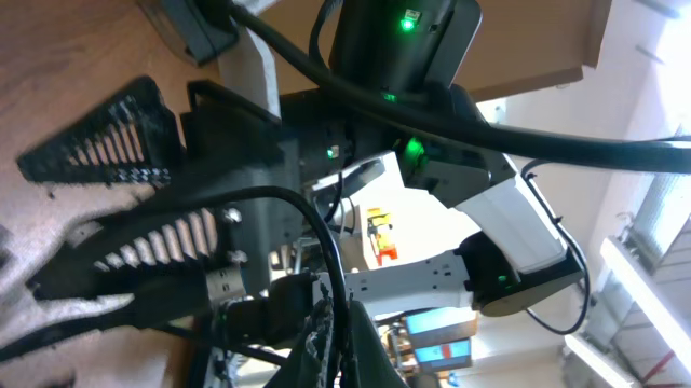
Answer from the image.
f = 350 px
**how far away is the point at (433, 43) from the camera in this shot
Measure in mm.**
186 mm

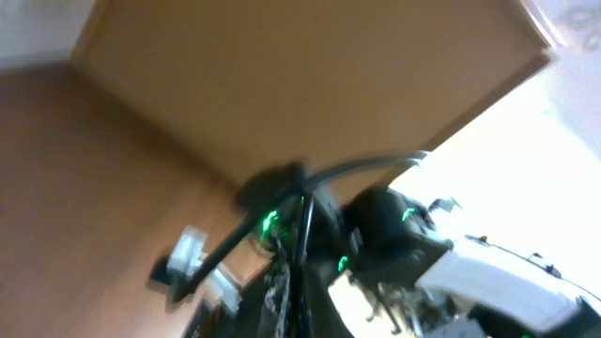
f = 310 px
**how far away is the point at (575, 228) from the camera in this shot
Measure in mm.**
2794 mm

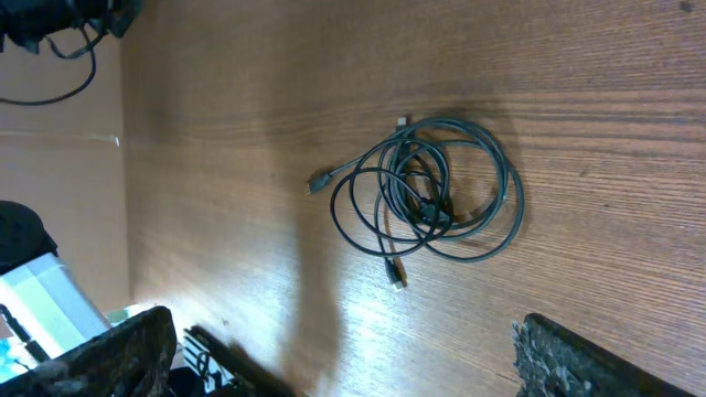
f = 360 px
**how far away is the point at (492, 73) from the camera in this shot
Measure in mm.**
257 mm

